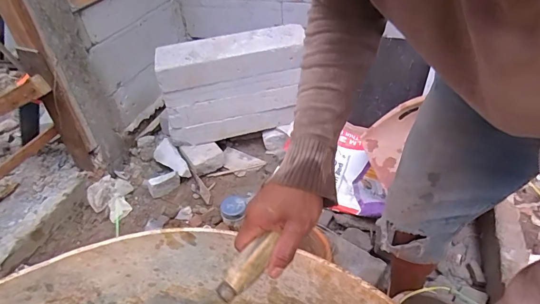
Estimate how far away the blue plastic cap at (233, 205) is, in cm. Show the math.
Opposite edges: (220, 205), (246, 205)
Physical span: about 9.5 cm
Apparent span = 246 - 220 = 26 px
Focal length: about 360 px
Depth = focal length * physical span / apparent span = 360 * 9.5 / 26 = 131.5 cm
